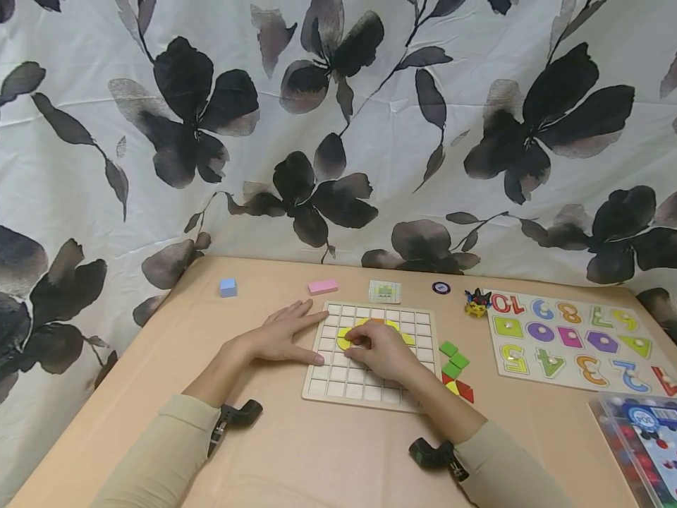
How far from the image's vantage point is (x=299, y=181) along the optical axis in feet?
2.14

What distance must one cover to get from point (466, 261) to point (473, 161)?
251mm

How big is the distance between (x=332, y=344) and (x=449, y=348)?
0.21 meters

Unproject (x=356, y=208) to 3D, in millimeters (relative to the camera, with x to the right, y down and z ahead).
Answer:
(35, -102, 660)

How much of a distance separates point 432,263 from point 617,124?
41.0cm

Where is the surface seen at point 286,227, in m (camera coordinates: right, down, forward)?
(-0.113, -0.066, 0.723)

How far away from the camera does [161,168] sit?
540mm

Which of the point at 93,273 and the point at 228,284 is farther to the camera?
the point at 228,284

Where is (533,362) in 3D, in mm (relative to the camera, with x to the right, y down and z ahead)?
(338, 210, 568)

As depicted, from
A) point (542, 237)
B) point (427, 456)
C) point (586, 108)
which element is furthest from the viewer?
point (542, 237)

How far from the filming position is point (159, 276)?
0.63m

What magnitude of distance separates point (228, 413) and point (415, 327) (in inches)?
14.04

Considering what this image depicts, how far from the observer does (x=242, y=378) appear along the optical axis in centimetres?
54.3

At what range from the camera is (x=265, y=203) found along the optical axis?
700mm

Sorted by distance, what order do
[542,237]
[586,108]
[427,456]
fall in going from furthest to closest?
[542,237], [586,108], [427,456]

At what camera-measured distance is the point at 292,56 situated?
48.5 centimetres

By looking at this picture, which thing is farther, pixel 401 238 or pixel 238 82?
pixel 401 238

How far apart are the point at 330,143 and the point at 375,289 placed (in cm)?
34.4

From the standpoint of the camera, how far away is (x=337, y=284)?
0.72 metres

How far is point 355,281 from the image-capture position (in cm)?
73.3

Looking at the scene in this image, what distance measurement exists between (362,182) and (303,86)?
0.20 m

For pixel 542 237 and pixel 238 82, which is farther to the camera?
pixel 542 237

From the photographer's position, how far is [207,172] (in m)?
0.63
